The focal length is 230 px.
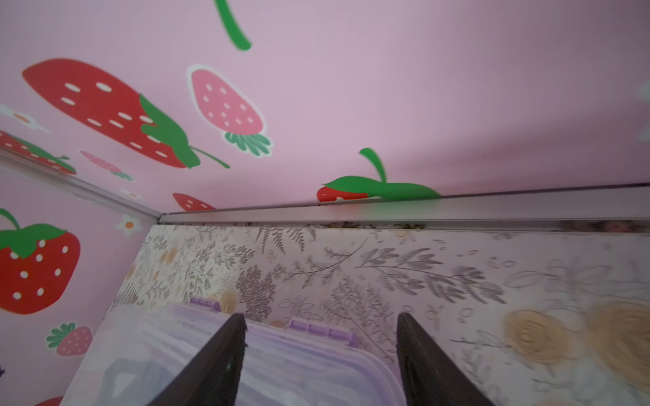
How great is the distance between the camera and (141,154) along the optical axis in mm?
348

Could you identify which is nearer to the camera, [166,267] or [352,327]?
[352,327]

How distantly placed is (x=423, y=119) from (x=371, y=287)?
13.7 cm

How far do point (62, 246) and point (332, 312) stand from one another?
0.742 meters

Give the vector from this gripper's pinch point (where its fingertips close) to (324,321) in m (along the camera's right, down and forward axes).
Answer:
(0.004, 0.060, 0.123)

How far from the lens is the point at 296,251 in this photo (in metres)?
0.279

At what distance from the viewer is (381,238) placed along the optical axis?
22.0cm

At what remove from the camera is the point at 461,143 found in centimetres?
16.1

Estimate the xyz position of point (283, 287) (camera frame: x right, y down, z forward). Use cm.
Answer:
(-4.3, 9.9, 26.6)

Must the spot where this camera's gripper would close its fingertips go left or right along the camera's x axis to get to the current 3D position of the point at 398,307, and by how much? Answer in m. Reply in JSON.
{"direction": "right", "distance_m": 0.064}

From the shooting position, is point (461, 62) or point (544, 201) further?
point (544, 201)

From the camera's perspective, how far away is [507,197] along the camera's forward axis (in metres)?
0.182

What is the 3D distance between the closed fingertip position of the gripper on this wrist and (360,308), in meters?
0.122

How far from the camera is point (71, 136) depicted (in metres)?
0.361

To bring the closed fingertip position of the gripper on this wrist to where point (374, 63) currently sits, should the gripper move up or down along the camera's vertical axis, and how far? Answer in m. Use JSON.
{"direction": "up", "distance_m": 0.122}

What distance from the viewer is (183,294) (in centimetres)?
39.3

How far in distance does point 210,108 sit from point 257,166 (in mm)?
84

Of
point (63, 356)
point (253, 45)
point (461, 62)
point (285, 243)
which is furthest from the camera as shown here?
point (63, 356)

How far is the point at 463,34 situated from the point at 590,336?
164 mm

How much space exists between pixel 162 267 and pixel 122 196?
28.3cm

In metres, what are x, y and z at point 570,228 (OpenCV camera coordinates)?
(0.163, 0.019, 0.148)

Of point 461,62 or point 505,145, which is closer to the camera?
point 461,62

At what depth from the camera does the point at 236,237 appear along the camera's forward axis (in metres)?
0.369

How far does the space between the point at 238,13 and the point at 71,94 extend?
0.267 m

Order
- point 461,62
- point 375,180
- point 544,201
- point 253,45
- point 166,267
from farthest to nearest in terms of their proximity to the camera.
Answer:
1. point 166,267
2. point 375,180
3. point 544,201
4. point 253,45
5. point 461,62

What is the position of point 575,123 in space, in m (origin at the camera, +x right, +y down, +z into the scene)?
(0.142, -0.038, 0.126)

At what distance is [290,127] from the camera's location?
0.198 metres
